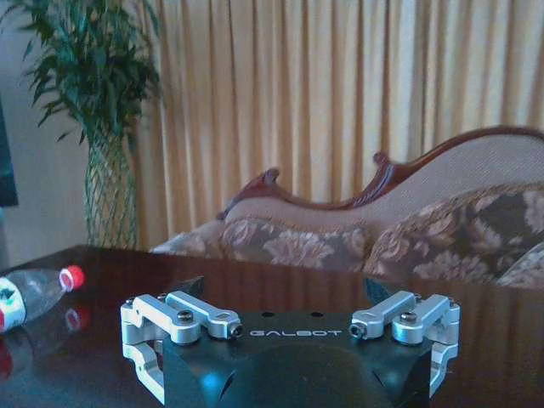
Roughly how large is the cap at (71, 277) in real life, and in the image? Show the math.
Actual size ≈ 3.4 cm
Edge pixels: (66, 267), (77, 288)
Size in the image = √((77 − 66)² + (288 − 267)²) = 24 px
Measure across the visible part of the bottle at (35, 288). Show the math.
Actual size ≈ 6.2 cm
Edge pixels: (27, 269), (45, 311)
Size in the image = √((45 − 27)² + (311 − 269)²) = 46 px
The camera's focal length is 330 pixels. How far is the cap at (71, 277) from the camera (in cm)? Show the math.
Distance from the camera = focal length × actual size / size in the image = 330 × 3.4 / 24 = 46.8 cm
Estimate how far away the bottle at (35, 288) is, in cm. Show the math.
Distance from the camera = focal length × actual size / size in the image = 330 × 6.2 / 46 = 44.5 cm
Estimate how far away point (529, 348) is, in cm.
34.1
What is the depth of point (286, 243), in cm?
155.4
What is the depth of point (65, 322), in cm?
41.8
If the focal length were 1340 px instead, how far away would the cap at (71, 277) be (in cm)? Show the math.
Distance from the camera = focal length × actual size / size in the image = 1340 × 3.4 / 24 = 189.8 cm
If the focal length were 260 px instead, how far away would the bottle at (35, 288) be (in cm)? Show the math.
Distance from the camera = focal length × actual size / size in the image = 260 × 6.2 / 46 = 35.0 cm
